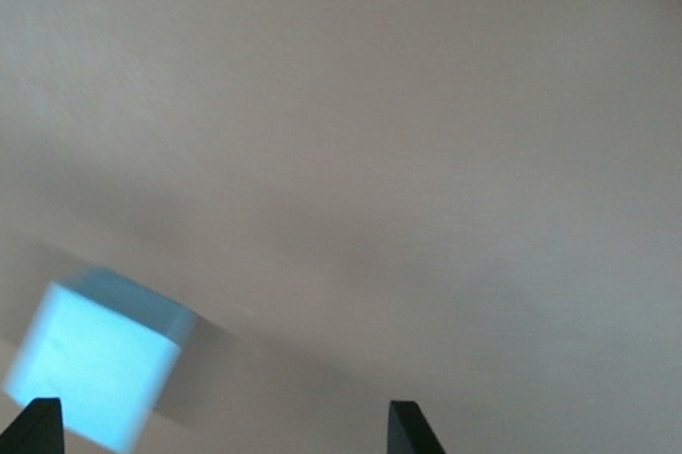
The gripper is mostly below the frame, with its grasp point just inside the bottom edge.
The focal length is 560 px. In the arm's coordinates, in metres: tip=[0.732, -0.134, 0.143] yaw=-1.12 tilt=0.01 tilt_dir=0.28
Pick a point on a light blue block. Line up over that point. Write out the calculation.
Light blue block: pixel (104, 341)
Where the gripper would land: (241, 314)
Gap right in the picture ≈ -0.060 m
Gap up in the picture ≈ 0.002 m
Picture right, in the arm's axes = (cos(yaw), sin(yaw)) = (cos(-1.12), sin(-1.12)) = (0.436, -0.900)
Picture up, in the arm's axes = (-sin(yaw), cos(yaw)) = (0.900, 0.436)
Move = gap right × picture right + gap up × picture up = -0.060 × (0.436, -0.900) + 0.002 × (0.900, 0.436) = (-0.024, 0.055) m
Goal = tip + move = (0.732, -0.134) + (-0.024, 0.055) = (0.708, -0.079) m
Length of the move = √((-0.024)² + 0.055²) = 0.060 m
Lined up before the move (within 0.02 m)? 0.060 ≥ 0.02, so no
